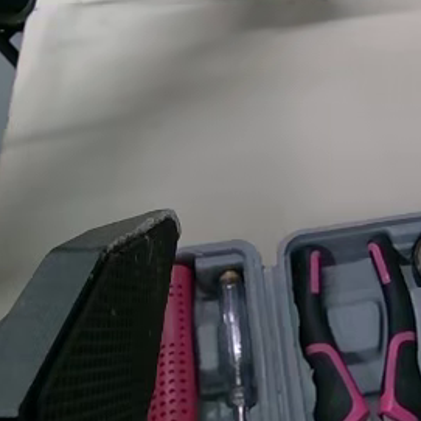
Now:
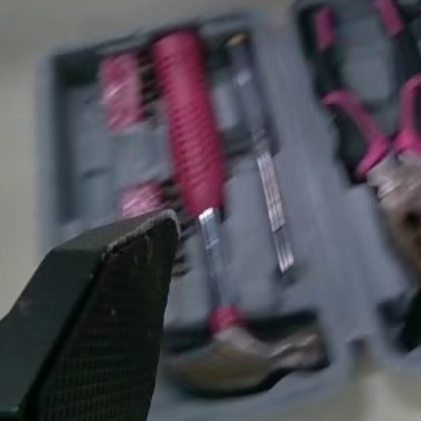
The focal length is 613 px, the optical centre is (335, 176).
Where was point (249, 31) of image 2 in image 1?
[242, 268]
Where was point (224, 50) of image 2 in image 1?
[216, 286]
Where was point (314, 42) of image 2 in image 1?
[304, 284]
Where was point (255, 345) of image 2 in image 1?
out of view
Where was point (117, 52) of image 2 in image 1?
hidden
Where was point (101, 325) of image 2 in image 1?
on the gripper
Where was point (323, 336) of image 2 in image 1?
out of view
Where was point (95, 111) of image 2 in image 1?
hidden
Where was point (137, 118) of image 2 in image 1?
hidden
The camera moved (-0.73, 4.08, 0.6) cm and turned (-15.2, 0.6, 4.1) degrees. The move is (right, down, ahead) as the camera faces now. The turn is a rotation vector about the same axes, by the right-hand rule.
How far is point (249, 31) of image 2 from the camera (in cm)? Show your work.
In image 1: (242, 268)
Lens distortion: small
Corrected for the turn = (242, 268) rotated by (15.2, -0.6, -4.1) degrees = (237, 111)
Shift in y = 111 - 31 = 80 px
Pixels from centre = 111 - 176 = -65 px
Depth = (focal length * move down - pixels from centre * move ahead) / shift = (613 * 4.08 - (-65) * 0.6) / 80 = (2501.04 - (-39)) / 80 = 2540.04 / 80 = 31.8 cm
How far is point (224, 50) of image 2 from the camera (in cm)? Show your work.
In image 1: (216, 286)
Lens distortion: small
Corrected for the turn = (216, 286) rotated by (15.2, -0.6, -4.1) degrees = (213, 131)
Shift in y = 131 - 50 = 81 px
Pixels from centre = 131 - 176 = -45 px
Depth = (focal length * move down - pixels from centre * move ahead) / shift = (613 * 4.08 - (-45) * 0.6) / 81 = (2501.04 - (-27)) / 81 = 2528.04 / 81 = 31.2 cm
